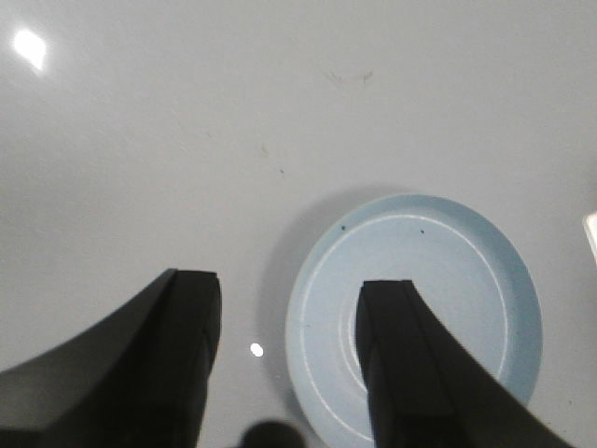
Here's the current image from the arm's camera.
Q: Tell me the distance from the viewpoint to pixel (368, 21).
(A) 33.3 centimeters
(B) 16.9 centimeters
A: (A) 33.3 centimeters
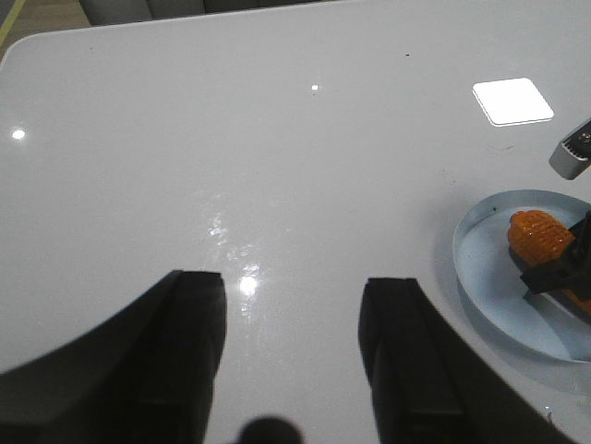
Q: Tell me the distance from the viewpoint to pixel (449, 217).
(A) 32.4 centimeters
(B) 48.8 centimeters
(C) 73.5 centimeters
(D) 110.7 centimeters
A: (B) 48.8 centimeters
